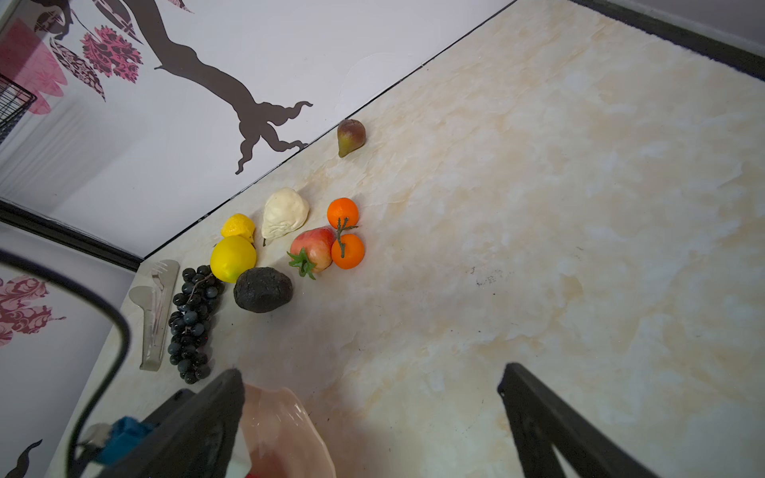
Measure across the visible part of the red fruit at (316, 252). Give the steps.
Real size ≈ 5.6 cm
Opposite edges: (298, 235), (329, 265)
Apparent size = √((329 - 298)² + (265 - 235)²) = 43 px
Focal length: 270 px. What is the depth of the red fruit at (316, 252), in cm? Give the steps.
Depth = focal length × real size / apparent size = 270 × 5.6 / 43 = 35.2 cm
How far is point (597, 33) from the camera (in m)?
0.33
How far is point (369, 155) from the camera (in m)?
0.45
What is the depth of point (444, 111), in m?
0.41
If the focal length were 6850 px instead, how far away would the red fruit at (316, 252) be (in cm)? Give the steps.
Depth = focal length × real size / apparent size = 6850 × 5.6 / 43 = 892.1 cm
